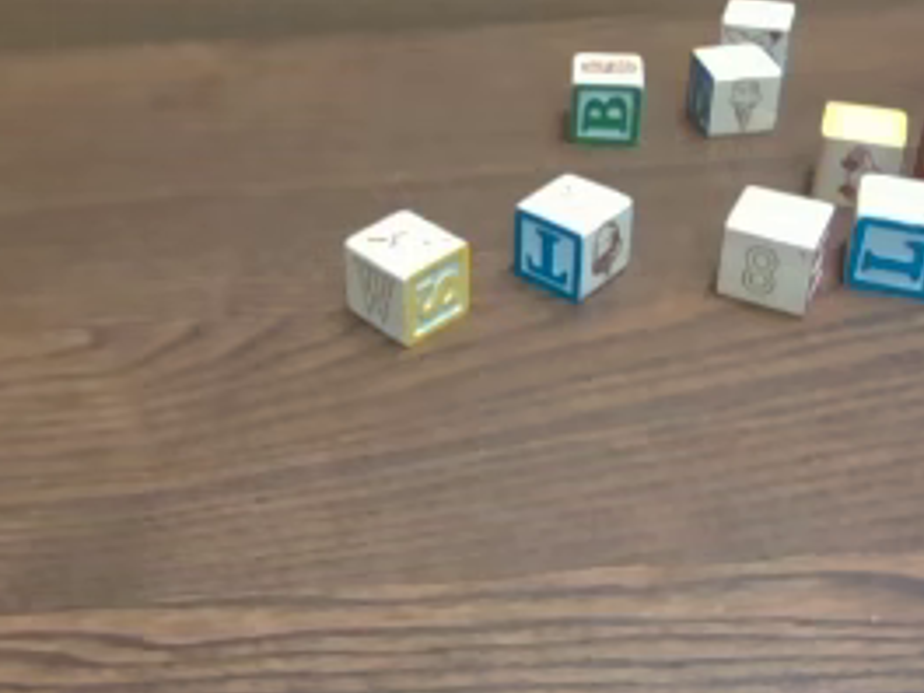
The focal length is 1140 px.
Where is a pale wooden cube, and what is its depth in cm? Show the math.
Position in the image: (775, 225)
Endpoints: (762, 303), (787, 194)
Span in the image = √((787 − 762)² + (303 − 194)²) = 112 px
Real span ≈ 3.9 cm
Distance from the camera = focal length × real span / span in the image = 1140 × 3.9 / 112 = 39.7 cm
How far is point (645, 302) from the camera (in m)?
0.40
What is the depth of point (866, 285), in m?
0.40
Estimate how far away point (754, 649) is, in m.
0.28
